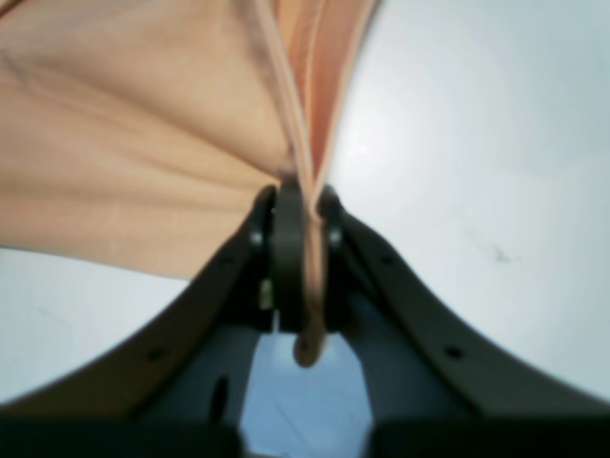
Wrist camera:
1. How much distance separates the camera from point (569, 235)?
14 cm
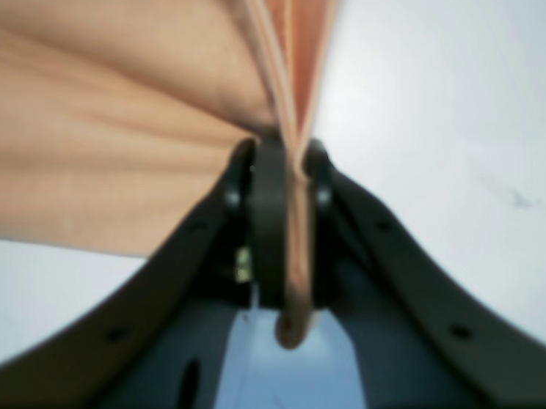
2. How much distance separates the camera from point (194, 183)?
14 cm
